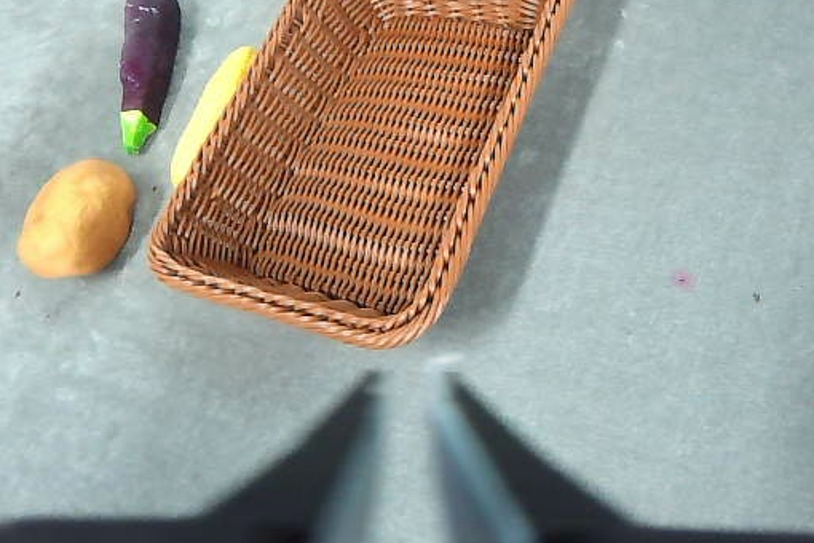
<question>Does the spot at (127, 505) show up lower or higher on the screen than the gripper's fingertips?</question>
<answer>The spot at (127, 505) is lower in the image.</answer>
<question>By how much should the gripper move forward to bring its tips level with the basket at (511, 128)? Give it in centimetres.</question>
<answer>About 27.6 centimetres along the axis.</answer>
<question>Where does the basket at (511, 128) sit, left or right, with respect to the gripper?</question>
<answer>The basket at (511, 128)? right.</answer>
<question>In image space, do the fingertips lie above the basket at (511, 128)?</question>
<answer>No.</answer>
